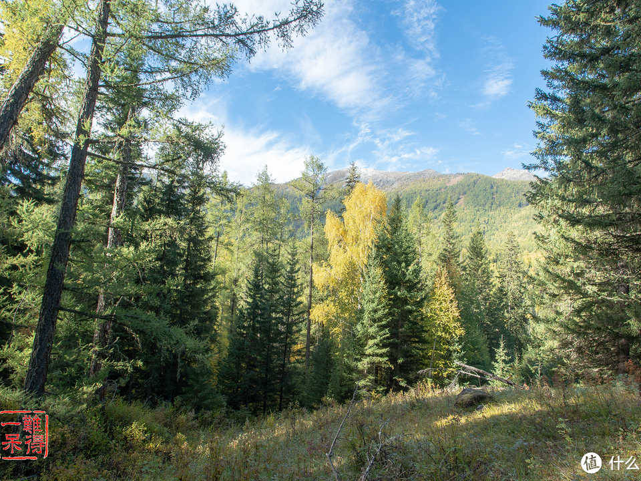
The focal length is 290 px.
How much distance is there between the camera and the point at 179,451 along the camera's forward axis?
20.5 feet

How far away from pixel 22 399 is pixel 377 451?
5422mm

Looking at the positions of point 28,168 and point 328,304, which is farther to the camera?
point 328,304

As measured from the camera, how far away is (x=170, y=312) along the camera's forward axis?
47.0 ft

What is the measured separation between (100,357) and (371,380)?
11255 mm

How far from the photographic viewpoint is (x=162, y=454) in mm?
6073

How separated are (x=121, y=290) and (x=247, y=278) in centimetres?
1536

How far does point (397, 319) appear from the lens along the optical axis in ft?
54.2

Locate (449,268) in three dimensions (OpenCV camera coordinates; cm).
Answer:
(1324, 284, 2850)

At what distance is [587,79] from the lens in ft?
24.0

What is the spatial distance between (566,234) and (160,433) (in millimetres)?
13604

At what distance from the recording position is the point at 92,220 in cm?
608

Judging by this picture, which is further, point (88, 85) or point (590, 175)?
point (590, 175)

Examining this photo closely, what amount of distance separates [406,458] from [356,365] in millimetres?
11816

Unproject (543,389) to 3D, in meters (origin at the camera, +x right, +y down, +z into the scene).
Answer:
(4.91, 3.28, 6.03)

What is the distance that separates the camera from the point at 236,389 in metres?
19.3

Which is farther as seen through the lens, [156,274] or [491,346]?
[491,346]

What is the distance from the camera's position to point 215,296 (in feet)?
52.3

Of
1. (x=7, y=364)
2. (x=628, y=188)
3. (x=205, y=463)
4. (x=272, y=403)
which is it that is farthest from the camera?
(x=272, y=403)

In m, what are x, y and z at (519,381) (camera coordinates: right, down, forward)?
(11.38, 8.03, 15.76)

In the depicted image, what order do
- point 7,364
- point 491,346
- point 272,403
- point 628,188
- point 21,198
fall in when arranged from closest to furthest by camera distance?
point 628,188, point 7,364, point 21,198, point 272,403, point 491,346

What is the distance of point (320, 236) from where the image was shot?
23.9 m

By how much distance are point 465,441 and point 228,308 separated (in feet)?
79.0
